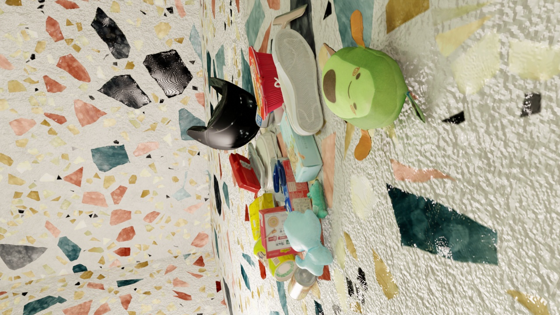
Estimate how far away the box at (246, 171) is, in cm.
130.2
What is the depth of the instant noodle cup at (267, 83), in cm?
104.6
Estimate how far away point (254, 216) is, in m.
1.338
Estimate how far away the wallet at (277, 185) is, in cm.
115.9
